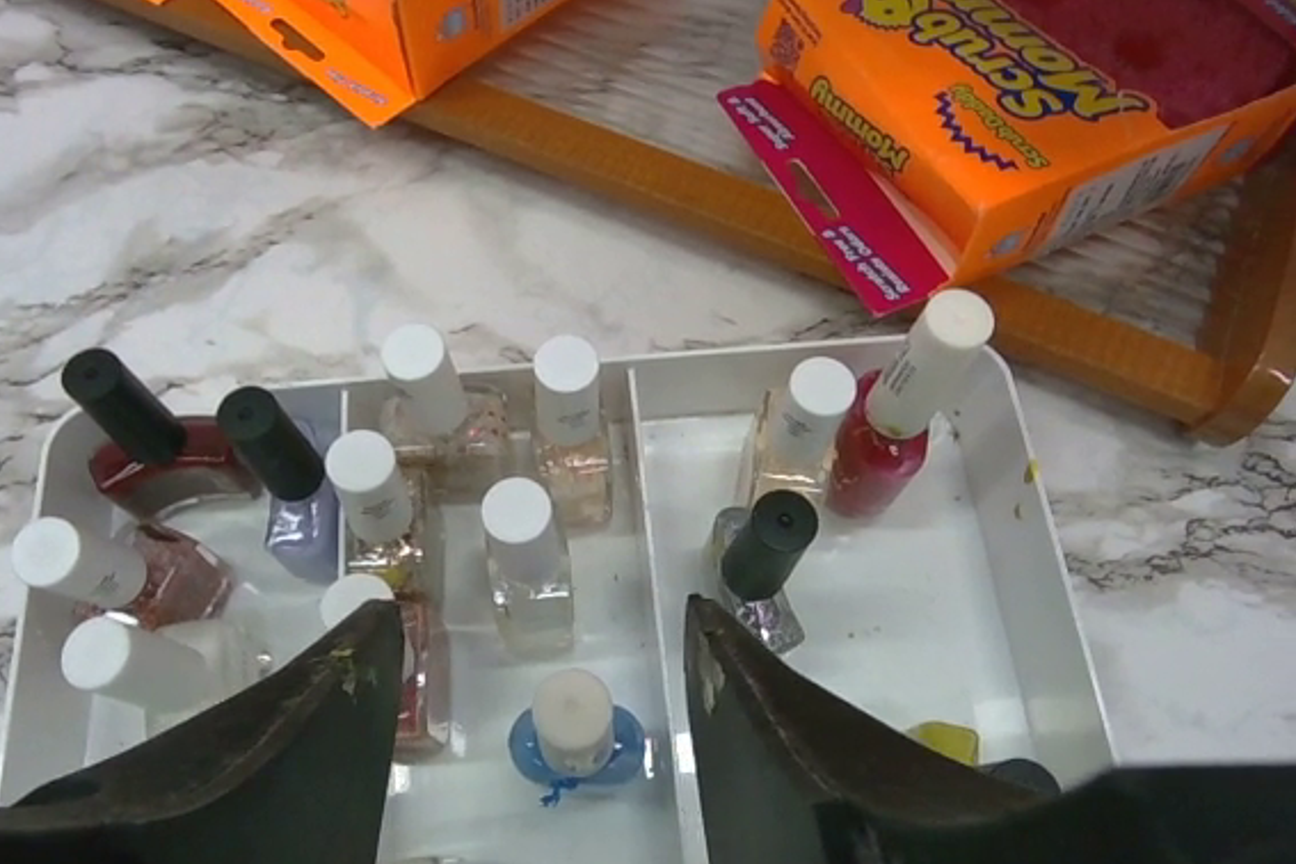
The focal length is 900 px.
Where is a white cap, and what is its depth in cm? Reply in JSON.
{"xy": [949, 334], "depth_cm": 18.9}
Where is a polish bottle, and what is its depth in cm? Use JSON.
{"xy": [899, 398], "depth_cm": 21.3}
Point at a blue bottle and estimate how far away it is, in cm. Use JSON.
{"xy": [574, 739], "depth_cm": 16.1}
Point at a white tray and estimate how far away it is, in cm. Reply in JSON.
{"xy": [933, 609], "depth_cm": 25.5}
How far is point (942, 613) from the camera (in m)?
0.255
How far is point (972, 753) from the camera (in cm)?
21.1
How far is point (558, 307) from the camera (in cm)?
29.8
